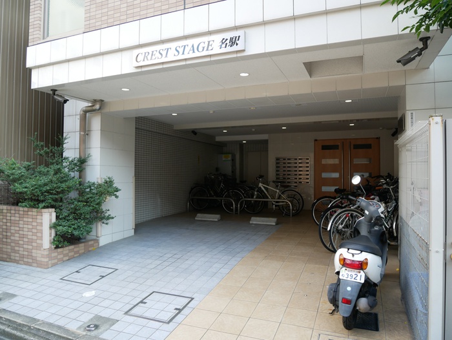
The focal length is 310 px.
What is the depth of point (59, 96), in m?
4.497
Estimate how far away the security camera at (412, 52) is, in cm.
286.5
